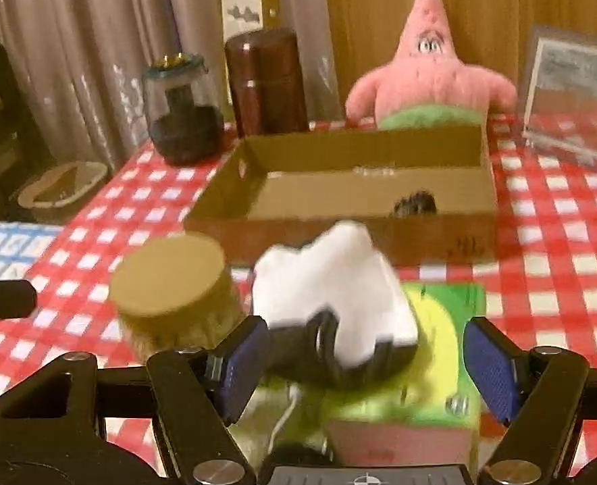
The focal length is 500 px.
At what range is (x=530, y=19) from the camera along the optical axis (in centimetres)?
65.4

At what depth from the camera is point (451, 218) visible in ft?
1.518

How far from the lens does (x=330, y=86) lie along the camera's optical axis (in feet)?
5.514

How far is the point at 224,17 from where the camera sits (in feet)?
4.671

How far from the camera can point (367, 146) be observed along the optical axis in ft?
2.183

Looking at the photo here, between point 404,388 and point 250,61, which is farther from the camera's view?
point 250,61

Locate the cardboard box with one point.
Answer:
(300, 222)

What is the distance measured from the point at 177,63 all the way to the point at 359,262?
0.524 m

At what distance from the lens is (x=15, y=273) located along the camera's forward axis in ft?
3.698

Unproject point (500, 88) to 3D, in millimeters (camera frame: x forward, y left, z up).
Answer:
(643, -279, 214)

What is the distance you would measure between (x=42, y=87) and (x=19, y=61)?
0.185 m

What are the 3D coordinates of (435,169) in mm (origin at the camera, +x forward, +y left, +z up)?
(658, -184, 98)

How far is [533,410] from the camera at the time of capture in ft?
0.228

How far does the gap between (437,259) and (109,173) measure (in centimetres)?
192.7

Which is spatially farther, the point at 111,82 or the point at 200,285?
the point at 111,82

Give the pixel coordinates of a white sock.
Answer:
(341,293)

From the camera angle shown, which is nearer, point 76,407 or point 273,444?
point 76,407

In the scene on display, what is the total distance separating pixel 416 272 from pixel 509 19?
44.9cm

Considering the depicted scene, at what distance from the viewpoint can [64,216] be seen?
1.935 meters
